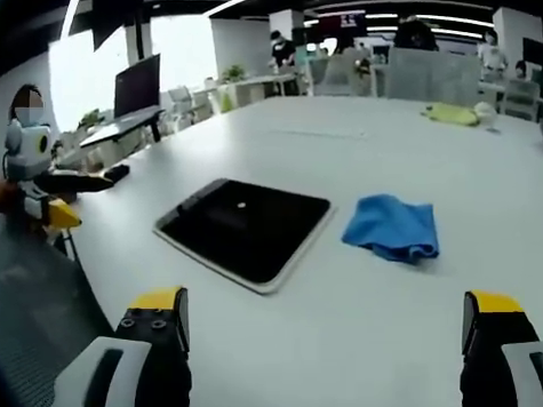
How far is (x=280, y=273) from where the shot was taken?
228 mm

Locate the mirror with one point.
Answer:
(246, 225)

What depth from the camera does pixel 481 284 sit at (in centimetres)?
15.5

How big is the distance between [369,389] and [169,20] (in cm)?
638.0

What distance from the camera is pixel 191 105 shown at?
4255 millimetres

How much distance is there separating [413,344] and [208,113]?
505.9cm

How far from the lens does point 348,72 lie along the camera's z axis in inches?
76.35

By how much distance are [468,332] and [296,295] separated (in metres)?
0.160

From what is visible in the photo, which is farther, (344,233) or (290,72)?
(290,72)

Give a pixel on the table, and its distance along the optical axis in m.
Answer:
[392,362], 0.133 m

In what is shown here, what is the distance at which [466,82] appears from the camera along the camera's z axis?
0.723 metres

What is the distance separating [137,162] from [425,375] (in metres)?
0.811

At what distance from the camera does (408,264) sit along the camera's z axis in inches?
8.14

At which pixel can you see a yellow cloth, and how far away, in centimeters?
(452,113), 60.7 centimeters

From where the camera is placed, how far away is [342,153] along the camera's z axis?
460 mm

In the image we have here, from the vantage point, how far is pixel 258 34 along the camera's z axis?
5821 mm

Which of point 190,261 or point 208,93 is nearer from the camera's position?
point 190,261

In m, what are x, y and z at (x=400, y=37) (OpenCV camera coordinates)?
(1.163, -1.593, 1.649)

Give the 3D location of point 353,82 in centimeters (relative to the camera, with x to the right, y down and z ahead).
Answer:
(74.3, -113.8, 197.1)

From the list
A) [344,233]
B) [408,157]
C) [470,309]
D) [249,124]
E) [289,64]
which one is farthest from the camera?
[289,64]
